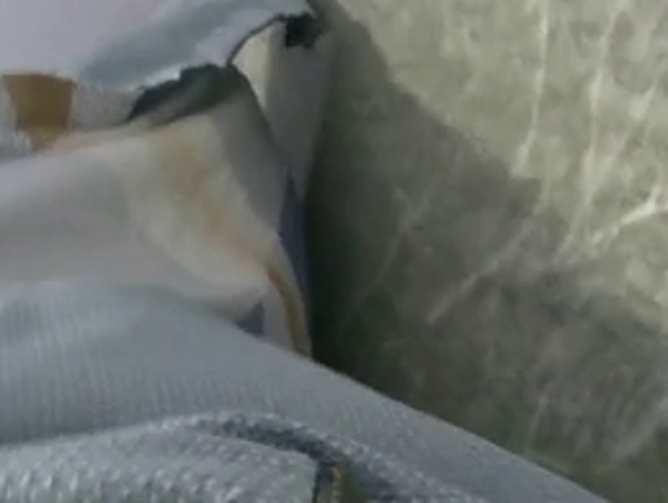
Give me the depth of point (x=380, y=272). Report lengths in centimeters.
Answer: Close to 44.9 centimeters.
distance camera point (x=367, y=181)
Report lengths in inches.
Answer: About 18.2 inches.
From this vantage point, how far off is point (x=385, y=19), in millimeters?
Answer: I'd say 446 millimeters.
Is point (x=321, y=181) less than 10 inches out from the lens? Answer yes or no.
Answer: no
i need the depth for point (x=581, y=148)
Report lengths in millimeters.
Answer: Depth: 315 millimeters.
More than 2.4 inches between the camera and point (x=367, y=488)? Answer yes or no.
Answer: yes
